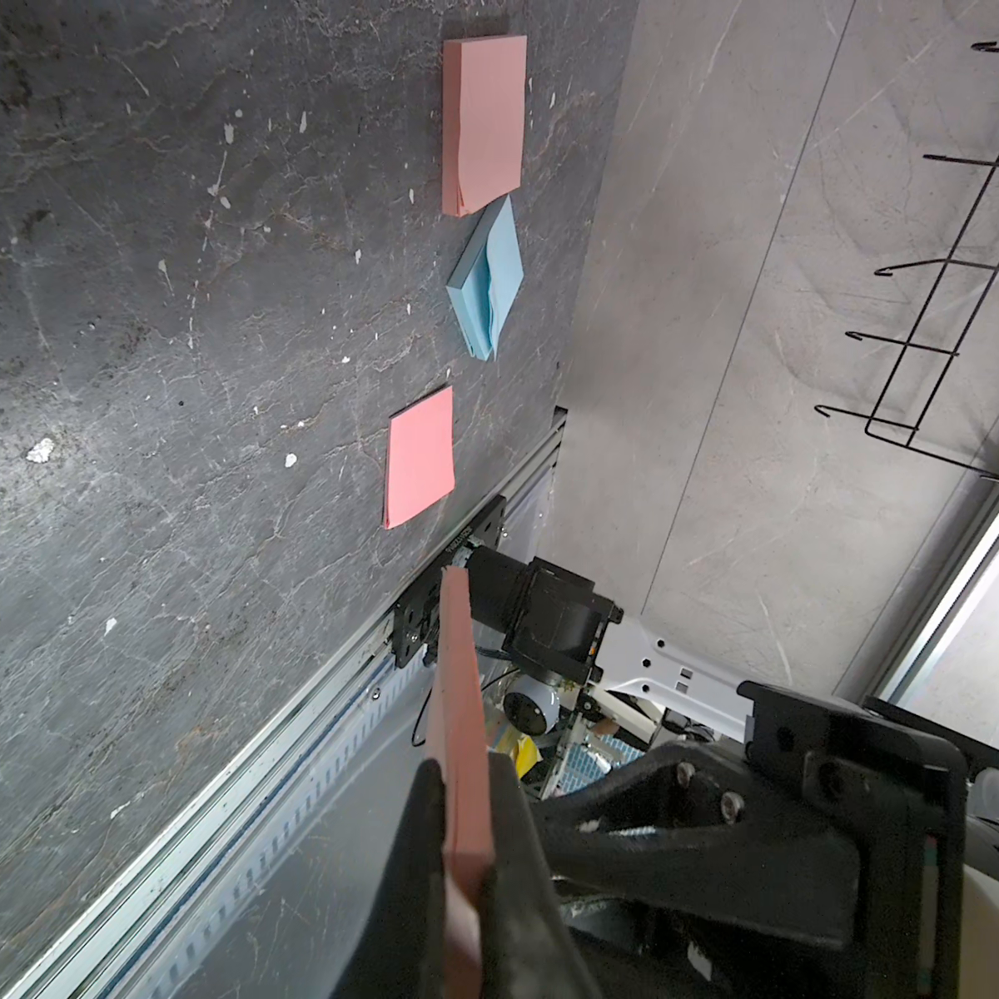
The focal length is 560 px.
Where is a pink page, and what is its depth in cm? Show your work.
Pixel: (419, 431)
Edge pixels: (418, 513), (425, 397)
Size in pixels = √((425 - 418)² + (513 - 397)²) = 116 px
Physical size ≈ 7.8 cm
Depth = focal length × physical size / size in pixels = 560 × 7.8 / 116 = 37.7 cm
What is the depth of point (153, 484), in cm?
20.0
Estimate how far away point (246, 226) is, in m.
0.202
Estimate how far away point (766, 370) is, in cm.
62.7
